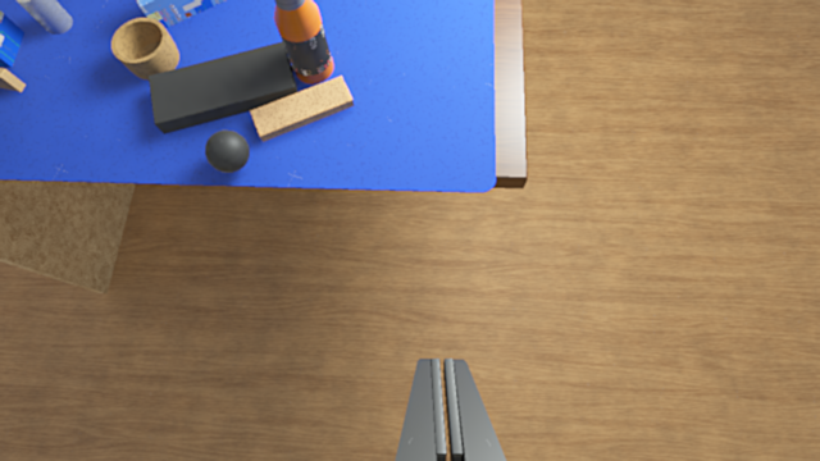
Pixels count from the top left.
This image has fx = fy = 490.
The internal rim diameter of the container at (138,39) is 5.1 cm.
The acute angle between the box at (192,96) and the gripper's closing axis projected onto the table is 17°.
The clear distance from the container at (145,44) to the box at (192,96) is 0.8 cm.
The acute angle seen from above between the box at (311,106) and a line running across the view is 24°.
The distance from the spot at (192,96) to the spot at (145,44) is 11.6 cm.
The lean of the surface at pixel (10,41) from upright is 0°.
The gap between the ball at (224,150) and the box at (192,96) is 3.4 cm.
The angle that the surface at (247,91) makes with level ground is 1°.
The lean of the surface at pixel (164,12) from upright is 0°.
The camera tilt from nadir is 19°.
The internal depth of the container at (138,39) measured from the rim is 3.2 cm.
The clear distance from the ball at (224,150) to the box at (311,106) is 1.5 cm.
